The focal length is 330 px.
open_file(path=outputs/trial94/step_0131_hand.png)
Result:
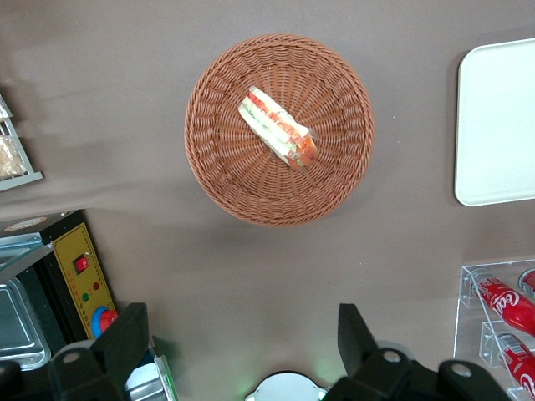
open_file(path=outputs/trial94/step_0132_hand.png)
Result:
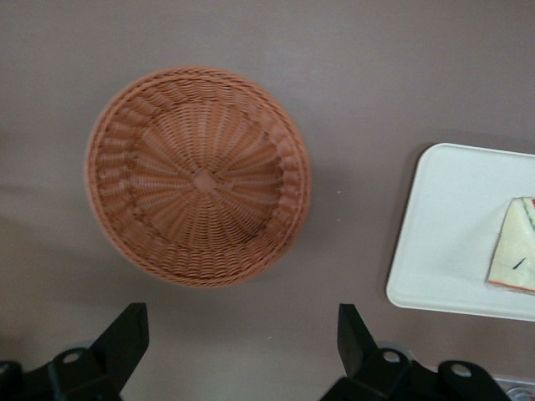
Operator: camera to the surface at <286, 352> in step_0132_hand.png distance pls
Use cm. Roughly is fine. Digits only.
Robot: 56
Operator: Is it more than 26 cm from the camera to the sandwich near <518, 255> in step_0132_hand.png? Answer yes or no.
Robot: yes
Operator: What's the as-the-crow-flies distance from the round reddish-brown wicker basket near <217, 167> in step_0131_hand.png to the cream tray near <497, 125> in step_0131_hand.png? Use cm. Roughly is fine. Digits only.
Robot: 48
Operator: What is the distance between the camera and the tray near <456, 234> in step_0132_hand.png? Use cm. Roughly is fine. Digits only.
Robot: 50
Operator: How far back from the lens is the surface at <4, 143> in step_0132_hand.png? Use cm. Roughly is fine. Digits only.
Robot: 46
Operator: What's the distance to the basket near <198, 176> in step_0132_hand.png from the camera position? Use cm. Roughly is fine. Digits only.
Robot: 46
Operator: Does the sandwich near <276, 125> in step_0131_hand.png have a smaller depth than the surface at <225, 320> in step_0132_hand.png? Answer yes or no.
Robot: yes
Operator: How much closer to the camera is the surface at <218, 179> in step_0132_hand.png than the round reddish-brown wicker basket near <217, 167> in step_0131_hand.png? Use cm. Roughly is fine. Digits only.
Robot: 9
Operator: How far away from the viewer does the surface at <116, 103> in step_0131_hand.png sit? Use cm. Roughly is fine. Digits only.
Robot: 54
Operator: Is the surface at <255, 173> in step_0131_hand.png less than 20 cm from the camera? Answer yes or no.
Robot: no
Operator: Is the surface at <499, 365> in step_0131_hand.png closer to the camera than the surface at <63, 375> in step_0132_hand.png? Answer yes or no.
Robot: no
